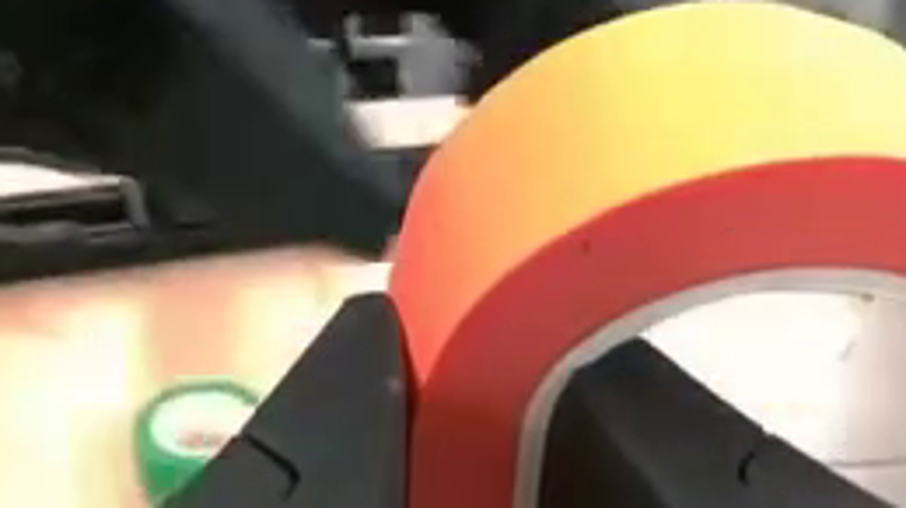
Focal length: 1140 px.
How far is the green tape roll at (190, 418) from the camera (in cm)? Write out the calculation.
Physical span ~ 5.9 cm
Edge pixels: (138, 472), (227, 383)
Span in pixels = sqrt((227 - 138)**2 + (472 - 383)**2) = 126 px
Distance = focal length * physical span / span in pixels = 1140 * 5.9 / 126 = 53.4 cm
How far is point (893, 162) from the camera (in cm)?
7.7
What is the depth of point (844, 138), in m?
0.078
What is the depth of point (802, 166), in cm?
7.7
